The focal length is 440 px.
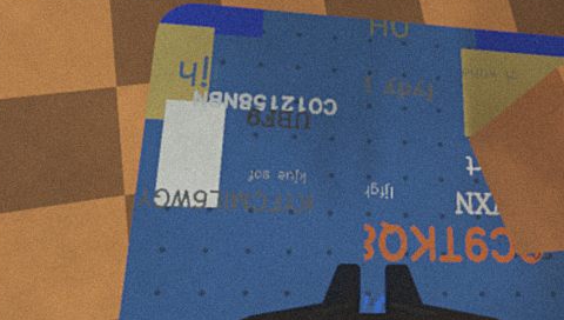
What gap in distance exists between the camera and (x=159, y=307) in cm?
15.6

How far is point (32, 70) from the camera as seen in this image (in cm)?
17.9

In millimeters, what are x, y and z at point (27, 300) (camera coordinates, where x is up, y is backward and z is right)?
(-45, -159, -78)

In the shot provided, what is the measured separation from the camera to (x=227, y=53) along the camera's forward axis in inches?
7.01

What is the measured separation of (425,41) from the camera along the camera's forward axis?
6.96 inches

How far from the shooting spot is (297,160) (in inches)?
6.54

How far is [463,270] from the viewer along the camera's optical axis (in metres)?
0.153

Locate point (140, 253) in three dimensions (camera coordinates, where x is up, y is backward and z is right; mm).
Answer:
(-32, -160, -45)

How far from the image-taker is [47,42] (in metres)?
0.182

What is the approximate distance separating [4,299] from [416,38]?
171 millimetres

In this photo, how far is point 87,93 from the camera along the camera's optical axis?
176mm

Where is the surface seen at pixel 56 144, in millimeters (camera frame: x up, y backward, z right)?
(5, -172, -75)

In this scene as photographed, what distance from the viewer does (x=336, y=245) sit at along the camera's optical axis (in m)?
0.158

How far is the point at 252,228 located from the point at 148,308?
0.041 metres

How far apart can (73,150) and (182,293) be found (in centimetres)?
6.3
